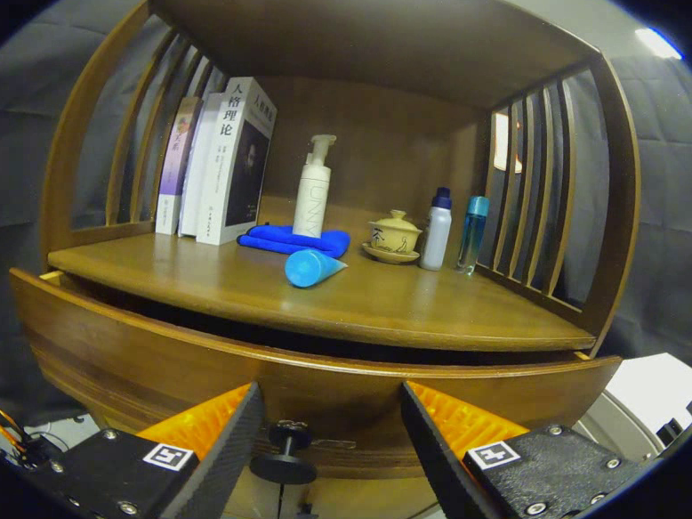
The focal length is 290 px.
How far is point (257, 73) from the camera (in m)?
0.436
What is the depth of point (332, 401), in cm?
13.5
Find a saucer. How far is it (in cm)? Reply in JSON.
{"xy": [387, 256], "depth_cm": 41.0}
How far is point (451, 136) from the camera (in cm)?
47.7
